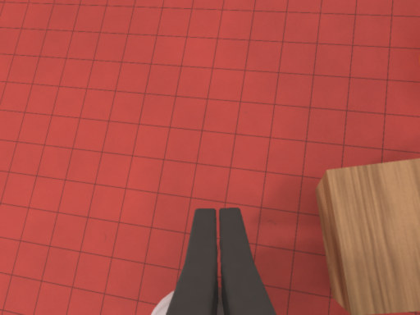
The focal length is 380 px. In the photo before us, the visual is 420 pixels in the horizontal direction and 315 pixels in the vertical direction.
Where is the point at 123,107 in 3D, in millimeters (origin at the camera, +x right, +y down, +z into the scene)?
(-41, -23, 181)

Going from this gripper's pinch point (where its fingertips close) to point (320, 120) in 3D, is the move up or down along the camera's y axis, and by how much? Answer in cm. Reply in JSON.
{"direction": "up", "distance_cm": 4.2}

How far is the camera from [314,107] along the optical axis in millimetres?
164

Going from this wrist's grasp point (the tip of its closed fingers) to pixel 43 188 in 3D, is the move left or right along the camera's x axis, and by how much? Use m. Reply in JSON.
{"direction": "left", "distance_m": 0.080}

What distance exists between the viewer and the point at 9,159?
18.5cm

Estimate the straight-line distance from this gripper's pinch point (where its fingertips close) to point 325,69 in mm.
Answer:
83

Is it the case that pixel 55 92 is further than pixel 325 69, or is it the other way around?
pixel 55 92

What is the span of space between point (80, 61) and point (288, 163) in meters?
0.113

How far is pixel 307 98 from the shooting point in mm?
166

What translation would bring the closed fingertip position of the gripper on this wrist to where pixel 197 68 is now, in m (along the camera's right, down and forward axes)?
(-0.008, -0.067, 0.037)

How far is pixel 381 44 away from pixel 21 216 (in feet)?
0.583

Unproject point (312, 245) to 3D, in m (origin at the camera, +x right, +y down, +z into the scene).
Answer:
(0.040, 0.035, 0.152)

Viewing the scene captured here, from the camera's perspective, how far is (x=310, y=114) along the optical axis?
0.164 meters

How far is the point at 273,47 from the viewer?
174mm

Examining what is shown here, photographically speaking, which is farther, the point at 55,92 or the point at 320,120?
the point at 55,92

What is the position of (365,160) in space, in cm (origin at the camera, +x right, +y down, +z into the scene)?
(6.3, 0.1, 15.6)

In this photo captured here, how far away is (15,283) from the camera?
0.560ft

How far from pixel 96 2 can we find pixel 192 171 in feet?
0.339

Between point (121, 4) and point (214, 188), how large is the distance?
4.18 inches

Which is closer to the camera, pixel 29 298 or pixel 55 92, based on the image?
pixel 29 298

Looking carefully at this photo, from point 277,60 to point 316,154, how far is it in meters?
0.046

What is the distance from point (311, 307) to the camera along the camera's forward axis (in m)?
0.147

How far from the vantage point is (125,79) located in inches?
7.25

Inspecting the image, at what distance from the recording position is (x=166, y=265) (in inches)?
6.32

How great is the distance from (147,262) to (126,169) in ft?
0.138
